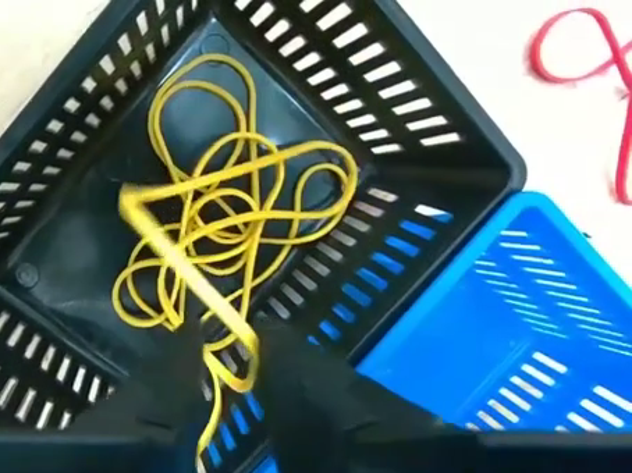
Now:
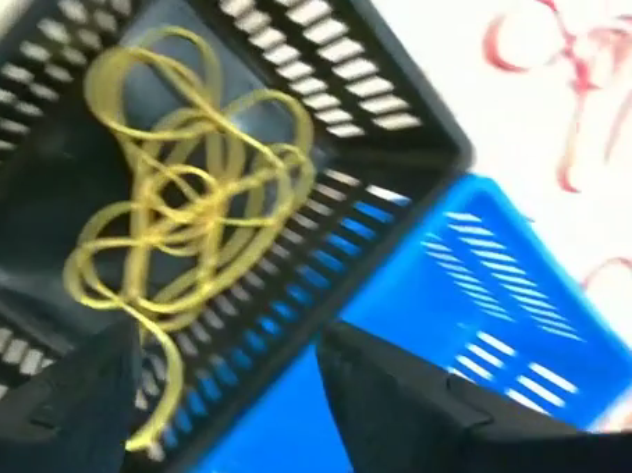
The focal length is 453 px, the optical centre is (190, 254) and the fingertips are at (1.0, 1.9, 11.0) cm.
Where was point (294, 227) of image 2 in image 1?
[335, 245]
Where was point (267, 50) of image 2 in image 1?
[309, 74]
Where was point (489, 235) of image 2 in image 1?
[540, 251]
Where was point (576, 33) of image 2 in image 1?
[625, 41]
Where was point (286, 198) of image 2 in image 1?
[325, 216]
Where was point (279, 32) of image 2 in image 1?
[318, 56]
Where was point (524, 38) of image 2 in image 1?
[568, 48]
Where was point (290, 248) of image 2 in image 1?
[331, 266]
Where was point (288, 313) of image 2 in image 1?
[331, 331]
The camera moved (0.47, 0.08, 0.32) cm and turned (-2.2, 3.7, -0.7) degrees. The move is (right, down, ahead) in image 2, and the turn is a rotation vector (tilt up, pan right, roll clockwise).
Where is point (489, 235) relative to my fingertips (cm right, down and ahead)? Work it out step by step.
Match in image 1: (540, 251)
Lens distortion: small
With the camera's turn undone = (540, 251) rotated by (2.2, -3.7, 0.7) degrees = (496, 238)
Parallax in x = 496 - 489 = 7 px, too small to triangulate
Depth by eye ~ 14.3 cm
Right of the camera ~ 9.6 cm
Down from the camera ~ -0.6 cm
From the fingertips = (right, down, depth) - fingertips = (9.6, -0.6, 14.3) - (1.0, 1.9, 11.0) = (8.6, -2.5, 3.3) cm
Is that point where the fingertips would close? no
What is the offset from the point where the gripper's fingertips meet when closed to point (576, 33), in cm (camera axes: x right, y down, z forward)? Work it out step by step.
Match in image 1: (625, 41)
Lens distortion: small
With the camera's turn undone = (625, 41) rotated by (2.2, -3.7, 0.7) degrees = (582, 37)
Parallax in x = 582 - 576 = 6 px, too small to triangulate
Depth by eye ~ 17.6 cm
Right of the camera ~ 15.2 cm
Down from the camera ~ -8.7 cm
From the fingertips = (right, down, depth) - fingertips = (15.2, -8.7, 17.6) - (1.0, 1.9, 11.0) = (14.2, -10.6, 6.6) cm
Is that point where the fingertips would close? no
